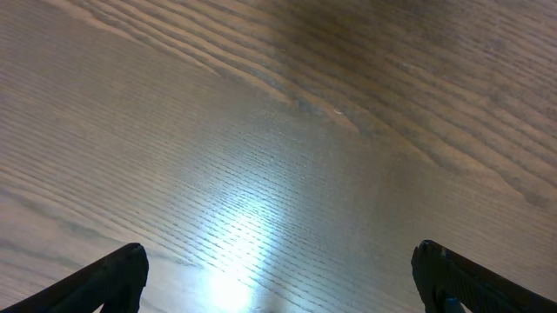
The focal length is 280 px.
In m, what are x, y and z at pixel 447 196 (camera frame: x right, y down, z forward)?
(0.154, 0.036, 0.260)

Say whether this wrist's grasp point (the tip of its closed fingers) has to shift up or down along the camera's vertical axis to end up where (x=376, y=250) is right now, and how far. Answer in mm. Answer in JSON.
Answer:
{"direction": "down", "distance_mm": 56}

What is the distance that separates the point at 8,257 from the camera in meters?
0.293

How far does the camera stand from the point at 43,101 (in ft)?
0.886

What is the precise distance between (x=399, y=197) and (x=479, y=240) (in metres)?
0.087

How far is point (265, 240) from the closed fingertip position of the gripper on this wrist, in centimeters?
18.6

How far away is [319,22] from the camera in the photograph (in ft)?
0.810

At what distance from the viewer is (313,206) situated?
10.54 inches

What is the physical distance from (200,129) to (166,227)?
0.341 feet

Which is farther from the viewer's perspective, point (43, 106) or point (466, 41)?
point (43, 106)

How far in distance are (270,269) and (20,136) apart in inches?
11.00

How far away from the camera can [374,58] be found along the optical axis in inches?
9.77

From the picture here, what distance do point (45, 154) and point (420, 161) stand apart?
0.361 m

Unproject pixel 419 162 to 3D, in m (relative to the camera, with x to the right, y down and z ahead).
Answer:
(0.126, 0.005, 0.257)

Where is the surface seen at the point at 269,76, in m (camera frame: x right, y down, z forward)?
(-0.010, -0.073, 0.255)

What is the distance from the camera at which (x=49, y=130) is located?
273mm

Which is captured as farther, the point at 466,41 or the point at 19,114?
the point at 19,114

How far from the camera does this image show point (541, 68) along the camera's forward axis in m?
0.241

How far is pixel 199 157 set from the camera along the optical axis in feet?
0.879

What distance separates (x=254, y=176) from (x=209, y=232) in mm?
72

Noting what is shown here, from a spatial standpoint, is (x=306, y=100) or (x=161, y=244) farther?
(x=161, y=244)

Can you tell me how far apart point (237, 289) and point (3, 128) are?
28.1 centimetres

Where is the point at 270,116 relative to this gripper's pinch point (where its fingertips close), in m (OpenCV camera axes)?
(-0.009, -0.071, 0.164)

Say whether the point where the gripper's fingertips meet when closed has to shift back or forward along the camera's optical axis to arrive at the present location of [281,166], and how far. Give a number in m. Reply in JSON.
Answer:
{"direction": "forward", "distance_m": 0.170}

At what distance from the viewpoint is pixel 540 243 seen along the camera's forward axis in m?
0.260
